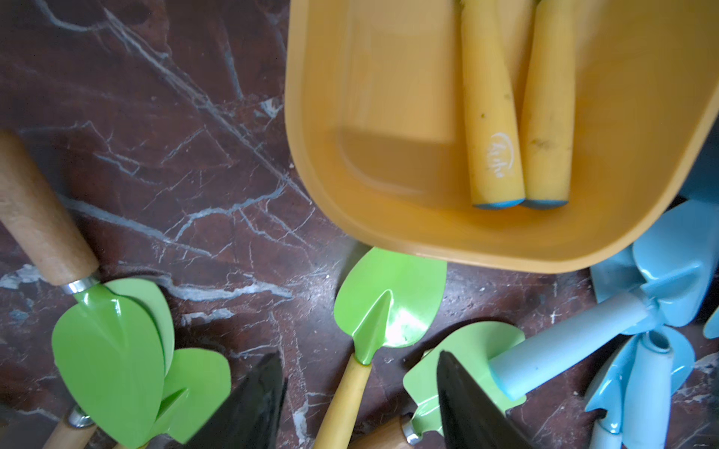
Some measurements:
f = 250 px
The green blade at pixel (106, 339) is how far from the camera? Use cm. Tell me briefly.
Maybe 17.3 centimetres.
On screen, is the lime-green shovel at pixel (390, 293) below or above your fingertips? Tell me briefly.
The lime-green shovel at pixel (390, 293) appears above the fingertips in the camera image.
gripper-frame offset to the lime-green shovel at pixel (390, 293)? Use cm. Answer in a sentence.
The TCP reaches the lime-green shovel at pixel (390, 293) after a tool-frame translation of 2.2 centimetres right, 3.1 centimetres down and 7.2 centimetres forward.
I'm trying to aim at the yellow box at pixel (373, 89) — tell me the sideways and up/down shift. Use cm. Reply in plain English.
0.9 centimetres right and 8.7 centimetres up in the gripper's own frame.
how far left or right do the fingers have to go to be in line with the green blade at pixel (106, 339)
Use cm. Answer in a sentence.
It's 17.4 centimetres left.
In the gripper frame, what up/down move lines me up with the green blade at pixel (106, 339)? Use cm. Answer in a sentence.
For the arm to point straight at the green blade at pixel (106, 339), its up/down shift in the end effector's frame is 5.7 centimetres down.
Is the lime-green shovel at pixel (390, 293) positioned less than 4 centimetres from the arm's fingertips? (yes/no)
no
